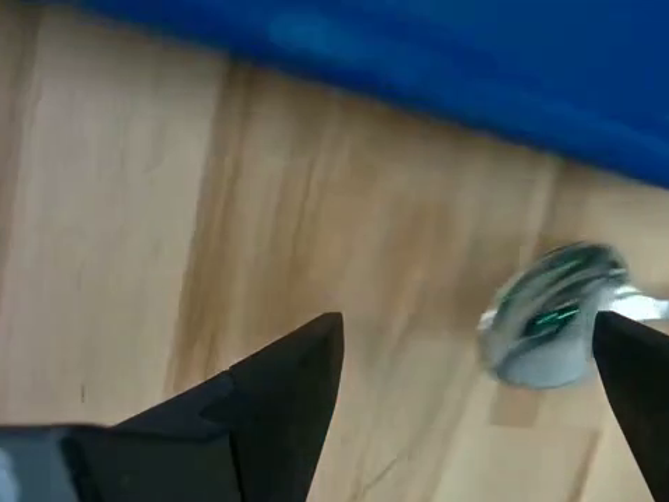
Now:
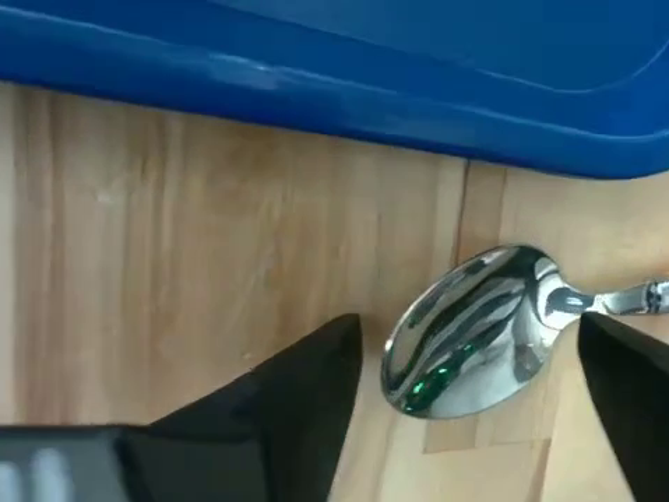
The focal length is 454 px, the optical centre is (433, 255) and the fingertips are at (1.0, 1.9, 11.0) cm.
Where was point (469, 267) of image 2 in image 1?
[552, 260]
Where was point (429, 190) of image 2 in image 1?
[526, 185]
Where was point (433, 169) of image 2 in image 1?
[533, 167]
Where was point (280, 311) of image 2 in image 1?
[387, 278]
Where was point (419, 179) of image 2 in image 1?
[519, 175]
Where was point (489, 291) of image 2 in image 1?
[565, 284]
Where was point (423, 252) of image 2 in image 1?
[513, 240]
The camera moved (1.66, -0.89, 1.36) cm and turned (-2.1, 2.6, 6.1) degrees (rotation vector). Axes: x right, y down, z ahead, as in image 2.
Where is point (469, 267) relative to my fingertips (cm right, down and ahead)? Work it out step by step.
Same point in image 1: (552, 260)
Lens distortion: small
Without the rotation = (552, 260) rotated by (2.1, -2.6, -6.1) degrees = (529, 232)
Disparity in x = 529 - 469 = 60 px
Pixels from centre = 529 - 433 = 96 px
Depth = (focal length * move right - pixels from centre * move ahead) / disparity = (454 * 1.66 - 96 * 1.36) / 60 = (753.64 - 130.56) / 60 = 623.08 / 60 = 10.4 cm
Right of the camera = (x - centre x) * depth / focal length = (469 - 433) * 10.4 / 454 = 0.8 cm
Down from the camera = (y - centre y) * depth / focal length = (267 - 255) * 10.4 / 454 = 0.3 cm
Offset = (right, down, depth) - fingertips = (0.8, 0.3, 10.4) - (1.0, 1.9, 11.0) = (-0.2, -1.6, -0.6) cm
Between the fingers? maybe
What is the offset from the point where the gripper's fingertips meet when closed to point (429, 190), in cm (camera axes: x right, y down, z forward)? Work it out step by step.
Same point in image 1: (526, 185)
Lens distortion: small
Without the rotation = (526, 185) rotated by (2.1, -2.6, -6.1) degrees = (496, 160)
Disparity in x = 496 - 429 = 67 px
Pixels from centre = 496 - 433 = 63 px
Depth = (focal length * move right - pixels from centre * move ahead) / disparity = (454 * 1.66 - 63 * 1.36) / 67 = (753.64 - 85.68) / 67 = 667.96 / 67 = 10.0 cm
Right of the camera = (x - centre x) * depth / focal length = (429 - 433) * 10.0 / 454 = -0.1 cm
Down from the camera = (y - centre y) * depth / focal length = (190 - 255) * 10.0 / 454 = -1.4 cm
Offset = (right, down, depth) - fingertips = (-0.1, -1.4, 10.0) - (1.0, 1.9, 11.0) = (-1.1, -3.3, -1.0) cm
Between the fingers? no
